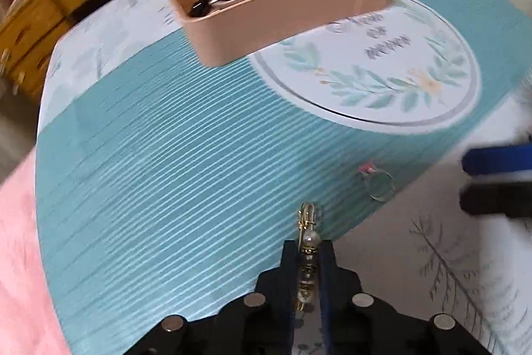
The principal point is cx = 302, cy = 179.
Query: With axes x forward, y left, z up, give the vector in centimeters that goes from the camera to the pink stone.
Result: (14.3, -4.2, 0.1)
